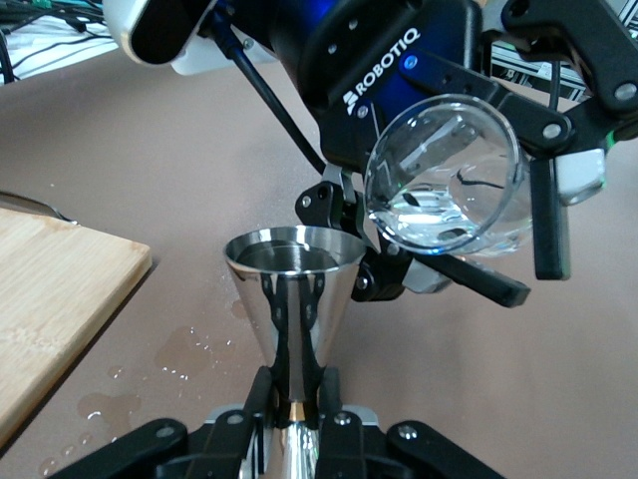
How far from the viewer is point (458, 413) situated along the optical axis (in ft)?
0.83

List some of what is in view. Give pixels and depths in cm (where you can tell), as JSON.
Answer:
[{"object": "beaker", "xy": [448, 179]}, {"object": "jigger", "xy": [291, 289], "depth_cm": 10.7}]

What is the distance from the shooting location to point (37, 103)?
443 millimetres

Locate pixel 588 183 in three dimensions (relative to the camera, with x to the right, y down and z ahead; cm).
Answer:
(8.9, -2.0, 12.7)

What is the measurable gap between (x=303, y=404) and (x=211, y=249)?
0.21m

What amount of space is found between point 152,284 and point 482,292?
0.23m

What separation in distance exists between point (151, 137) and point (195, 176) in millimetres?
93

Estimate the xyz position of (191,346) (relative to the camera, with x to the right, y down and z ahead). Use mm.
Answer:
(-85, 67, 250)

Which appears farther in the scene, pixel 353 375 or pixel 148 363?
pixel 353 375

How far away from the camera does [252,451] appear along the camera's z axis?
0.12m

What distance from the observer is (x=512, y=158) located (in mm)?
132

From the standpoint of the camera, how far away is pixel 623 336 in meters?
0.35

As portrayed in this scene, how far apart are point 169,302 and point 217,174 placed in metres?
0.18

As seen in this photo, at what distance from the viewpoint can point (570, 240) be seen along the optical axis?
0.47 m

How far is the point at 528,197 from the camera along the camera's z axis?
0.14 m

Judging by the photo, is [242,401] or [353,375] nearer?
[242,401]

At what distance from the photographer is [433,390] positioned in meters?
0.26
